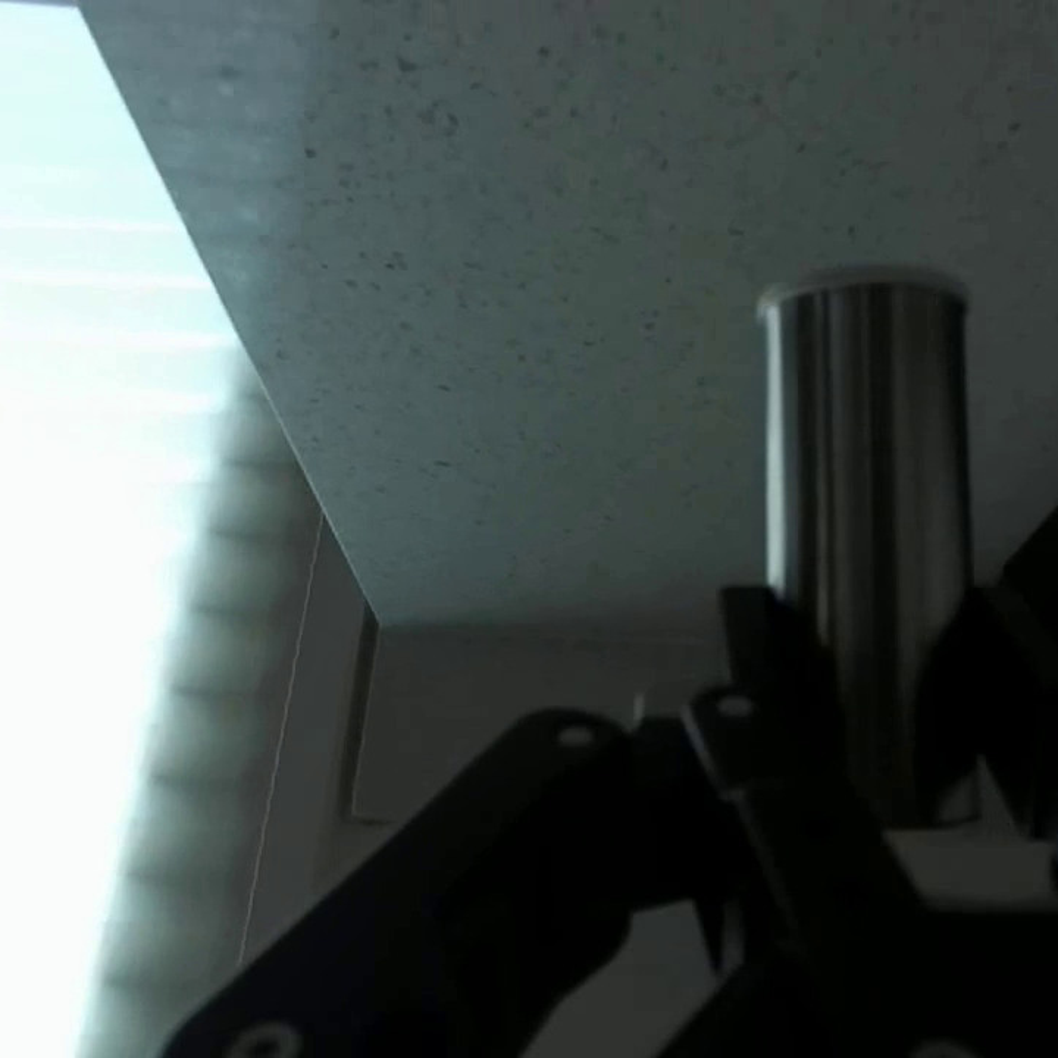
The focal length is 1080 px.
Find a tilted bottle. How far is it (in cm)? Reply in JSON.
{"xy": [867, 443], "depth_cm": 15.6}
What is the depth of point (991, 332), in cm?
33.7
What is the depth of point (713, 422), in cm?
39.0
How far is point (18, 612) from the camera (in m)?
0.670
